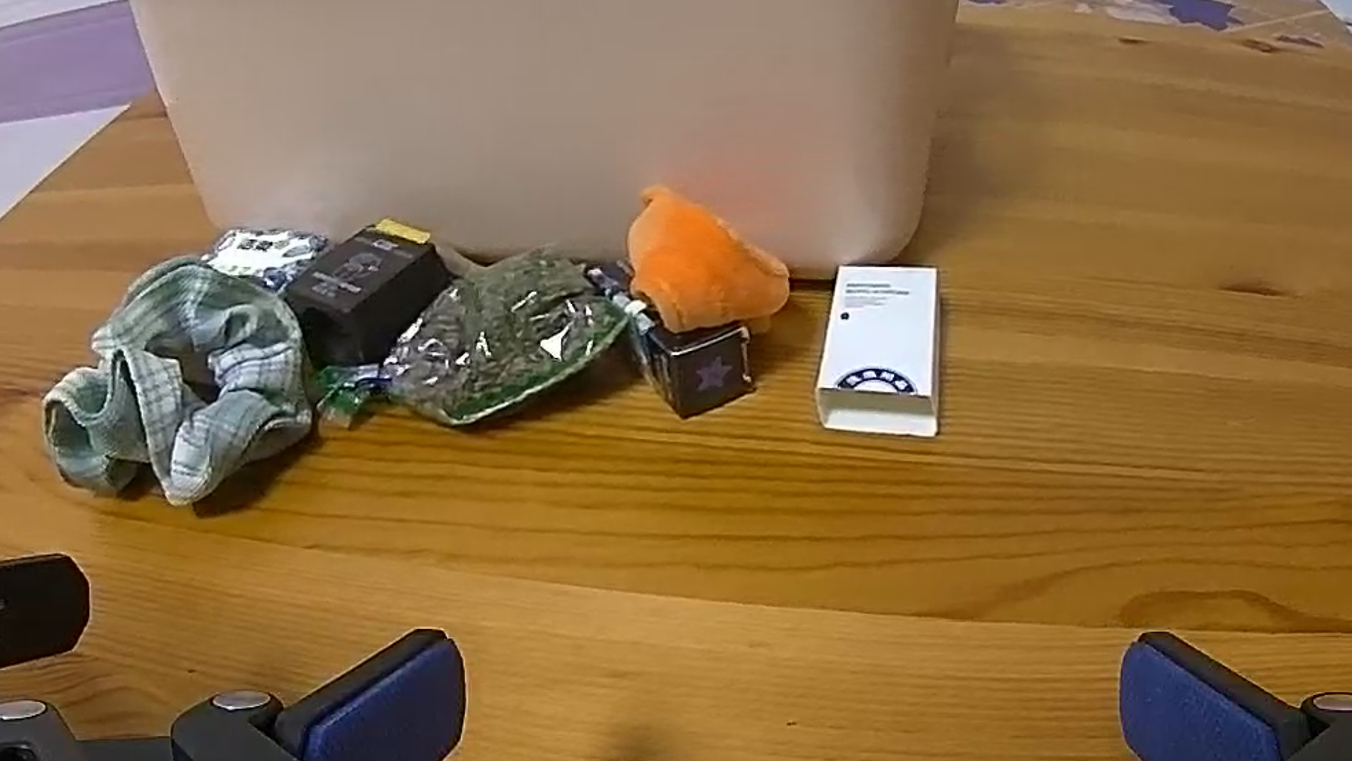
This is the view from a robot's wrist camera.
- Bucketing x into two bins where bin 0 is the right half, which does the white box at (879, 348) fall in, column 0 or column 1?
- column 0
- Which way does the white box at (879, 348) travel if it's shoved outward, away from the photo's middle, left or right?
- right
